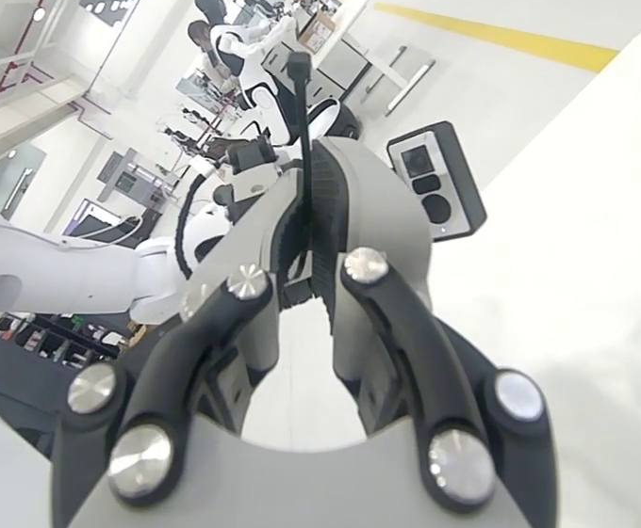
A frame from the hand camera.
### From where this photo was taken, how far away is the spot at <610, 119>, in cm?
52.2 centimetres.

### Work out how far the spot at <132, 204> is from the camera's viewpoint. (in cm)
610.4 centimetres.

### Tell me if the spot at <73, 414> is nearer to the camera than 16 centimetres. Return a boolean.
True

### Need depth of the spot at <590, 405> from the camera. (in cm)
42.5 centimetres.

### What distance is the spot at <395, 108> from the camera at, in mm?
2688 millimetres.

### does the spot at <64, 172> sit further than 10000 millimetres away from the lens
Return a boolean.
False

